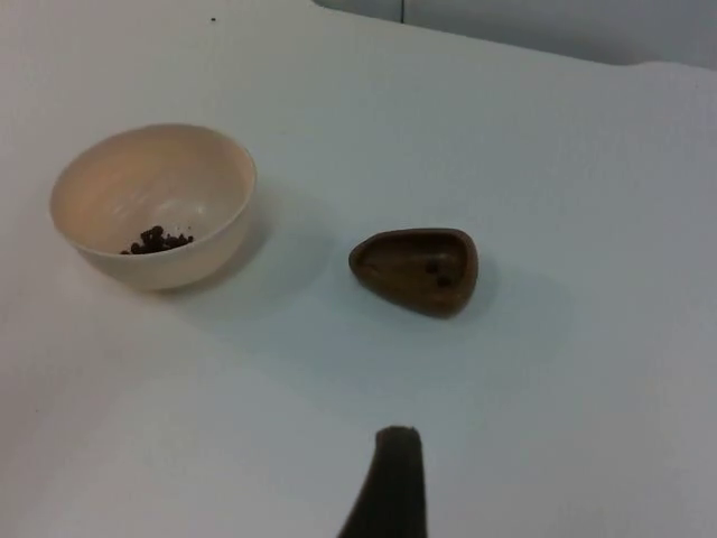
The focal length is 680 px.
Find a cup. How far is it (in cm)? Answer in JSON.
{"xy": [392, 261], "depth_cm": 51.6}
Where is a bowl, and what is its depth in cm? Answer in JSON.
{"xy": [158, 181], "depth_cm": 55.4}
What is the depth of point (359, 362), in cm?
46.5
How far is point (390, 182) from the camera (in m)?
0.588
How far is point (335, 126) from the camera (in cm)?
64.2
